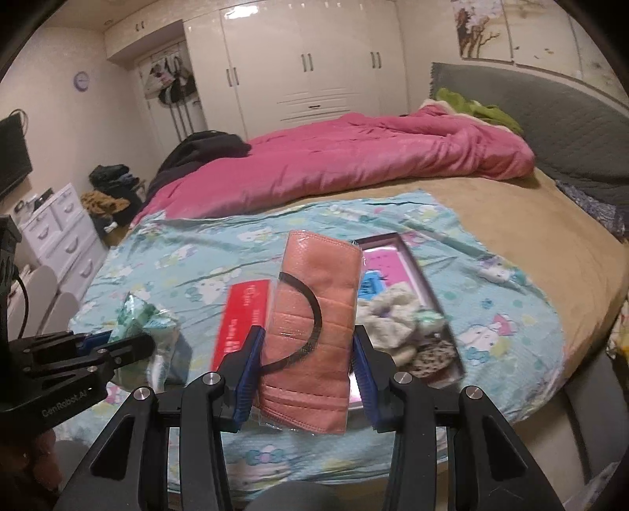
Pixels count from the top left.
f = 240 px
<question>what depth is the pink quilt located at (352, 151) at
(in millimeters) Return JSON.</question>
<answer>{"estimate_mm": 720}</answer>
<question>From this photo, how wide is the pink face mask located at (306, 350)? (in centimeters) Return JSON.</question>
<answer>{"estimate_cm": 3.5}</answer>
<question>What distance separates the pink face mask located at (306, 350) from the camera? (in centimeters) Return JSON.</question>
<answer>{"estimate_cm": 9.3}</answer>
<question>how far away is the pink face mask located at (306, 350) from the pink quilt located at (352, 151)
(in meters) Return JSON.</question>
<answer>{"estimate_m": 0.766}</answer>
